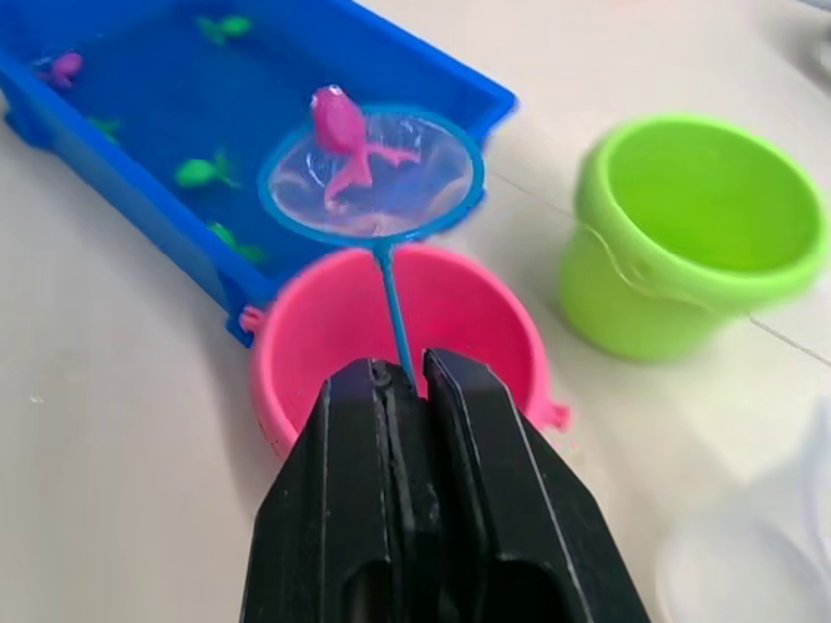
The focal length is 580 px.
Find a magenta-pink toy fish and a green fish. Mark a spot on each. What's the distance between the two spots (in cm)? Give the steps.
Magenta-pink toy fish: pixel (337, 117), depth: about 19.7 cm
Green fish: pixel (219, 30), depth: about 43.4 cm
Gap across the image: about 18.3 cm
Depth gap = 43.4 - 19.7 = 23.7 cm
Total distance = sqrt(gap across the image^2 + depth gap^2) = sqrt(18.3^2 + 23.7^2) = 29.9 cm
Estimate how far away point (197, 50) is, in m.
0.423
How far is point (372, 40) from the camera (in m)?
0.375
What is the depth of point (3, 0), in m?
0.350
